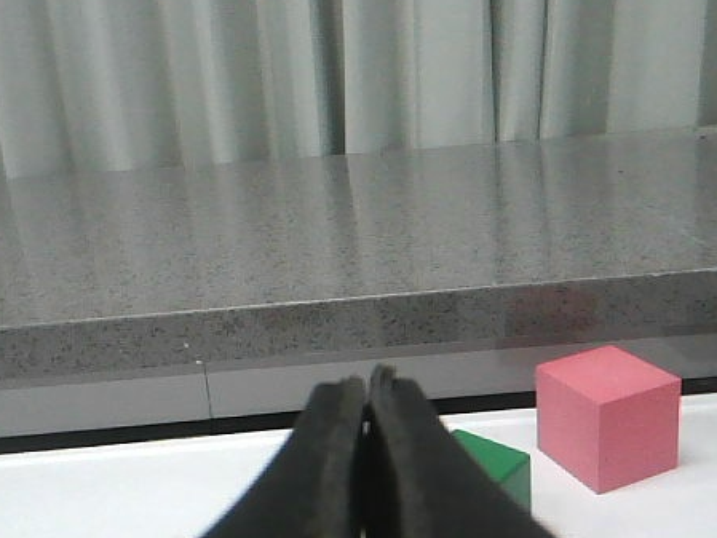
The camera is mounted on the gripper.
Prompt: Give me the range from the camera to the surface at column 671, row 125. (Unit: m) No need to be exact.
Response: 1.13 m

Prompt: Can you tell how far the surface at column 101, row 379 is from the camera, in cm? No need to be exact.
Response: 56 cm

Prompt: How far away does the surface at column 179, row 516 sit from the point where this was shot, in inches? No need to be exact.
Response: 19 in

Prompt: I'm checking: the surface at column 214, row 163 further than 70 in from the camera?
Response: no

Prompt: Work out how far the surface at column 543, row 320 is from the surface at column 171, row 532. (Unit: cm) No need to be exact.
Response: 28 cm

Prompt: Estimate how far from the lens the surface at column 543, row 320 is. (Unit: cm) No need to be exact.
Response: 55 cm

